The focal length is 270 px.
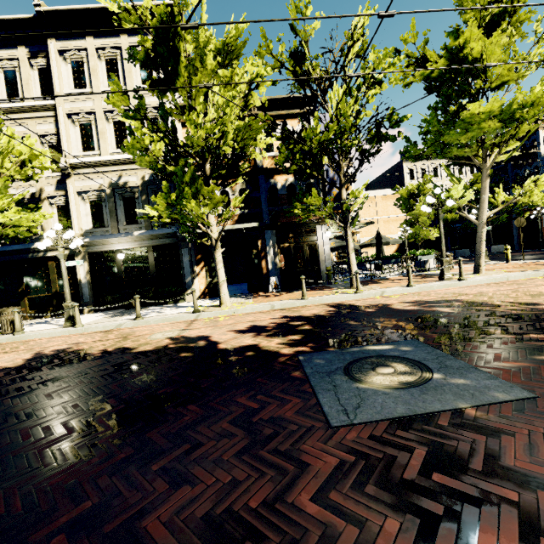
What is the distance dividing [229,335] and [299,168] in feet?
26.6

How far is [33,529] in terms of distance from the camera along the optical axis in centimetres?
182

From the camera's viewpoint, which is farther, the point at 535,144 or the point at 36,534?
the point at 535,144

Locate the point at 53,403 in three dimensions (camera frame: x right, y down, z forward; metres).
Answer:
(-3.04, 1.83, 3.78)

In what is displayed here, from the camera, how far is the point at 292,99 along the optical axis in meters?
14.0

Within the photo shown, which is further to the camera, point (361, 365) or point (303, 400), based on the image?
point (361, 365)

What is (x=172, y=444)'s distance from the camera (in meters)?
2.57

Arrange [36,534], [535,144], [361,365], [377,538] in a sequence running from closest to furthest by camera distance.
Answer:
1. [377,538]
2. [36,534]
3. [361,365]
4. [535,144]

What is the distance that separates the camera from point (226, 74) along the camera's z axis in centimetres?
896

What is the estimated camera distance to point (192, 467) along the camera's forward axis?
2.24 m

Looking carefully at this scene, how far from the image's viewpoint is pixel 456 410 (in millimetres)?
2590

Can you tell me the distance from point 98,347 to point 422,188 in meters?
28.2

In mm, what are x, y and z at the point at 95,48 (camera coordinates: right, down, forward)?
(-8526, -10827, 13148)

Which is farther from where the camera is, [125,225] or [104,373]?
[125,225]

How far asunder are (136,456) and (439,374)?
3.40m

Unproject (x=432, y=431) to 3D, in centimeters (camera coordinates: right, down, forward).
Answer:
(138, 137, 234)

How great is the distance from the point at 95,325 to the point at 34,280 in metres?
7.53

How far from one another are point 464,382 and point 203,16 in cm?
1229

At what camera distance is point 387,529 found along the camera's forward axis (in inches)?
61.2

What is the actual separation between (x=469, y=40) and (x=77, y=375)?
14339 millimetres

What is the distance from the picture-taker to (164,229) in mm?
13344

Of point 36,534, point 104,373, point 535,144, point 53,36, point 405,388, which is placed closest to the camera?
point 36,534

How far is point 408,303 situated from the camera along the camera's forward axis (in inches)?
306
